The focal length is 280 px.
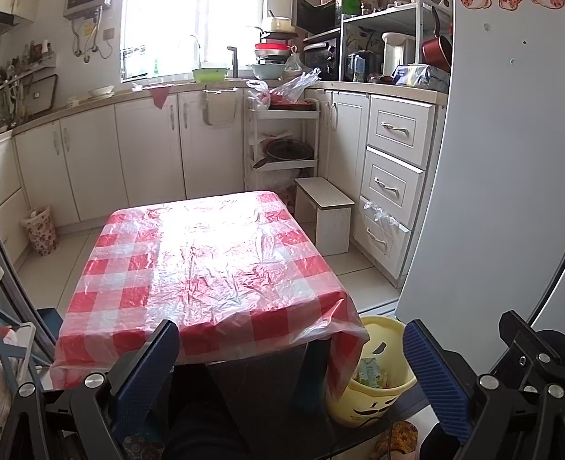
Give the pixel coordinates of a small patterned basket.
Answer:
(40, 234)

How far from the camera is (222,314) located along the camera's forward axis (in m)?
0.404

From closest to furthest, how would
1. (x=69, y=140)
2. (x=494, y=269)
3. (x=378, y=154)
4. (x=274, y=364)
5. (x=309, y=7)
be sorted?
(x=494, y=269), (x=274, y=364), (x=378, y=154), (x=69, y=140), (x=309, y=7)

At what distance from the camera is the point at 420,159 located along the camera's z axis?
0.815 m

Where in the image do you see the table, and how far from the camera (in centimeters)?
(210, 262), 53.2 centimeters

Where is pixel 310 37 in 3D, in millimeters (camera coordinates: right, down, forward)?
(187, -1380, 1635)

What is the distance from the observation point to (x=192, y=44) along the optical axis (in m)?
1.643

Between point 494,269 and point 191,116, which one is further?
point 191,116

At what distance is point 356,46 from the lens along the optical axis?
1384 millimetres

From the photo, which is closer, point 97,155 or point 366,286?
point 366,286

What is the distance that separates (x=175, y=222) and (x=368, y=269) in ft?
2.947

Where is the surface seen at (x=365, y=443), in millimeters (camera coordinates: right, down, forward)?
(215, 553, 542)

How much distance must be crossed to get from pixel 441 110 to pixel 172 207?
0.866 m

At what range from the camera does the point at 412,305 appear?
2.440 feet

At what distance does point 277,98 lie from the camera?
4.510 ft

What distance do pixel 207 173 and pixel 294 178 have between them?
20.52 inches

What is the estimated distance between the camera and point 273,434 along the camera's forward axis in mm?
577

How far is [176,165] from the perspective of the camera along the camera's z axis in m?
1.526

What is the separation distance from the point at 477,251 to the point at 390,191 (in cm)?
51.9
